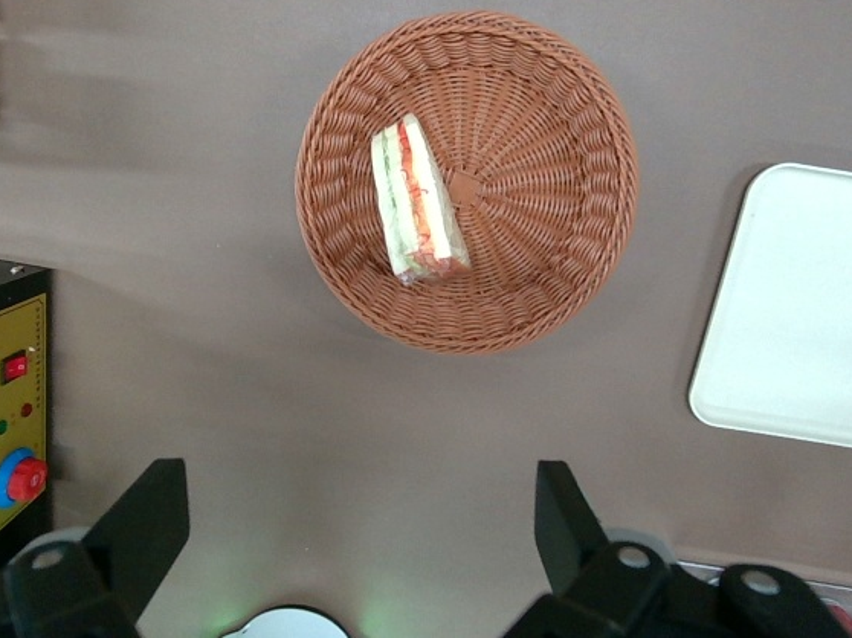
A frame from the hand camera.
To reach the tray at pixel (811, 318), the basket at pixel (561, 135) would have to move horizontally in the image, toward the right.
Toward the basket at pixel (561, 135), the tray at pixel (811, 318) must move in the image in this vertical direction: up.
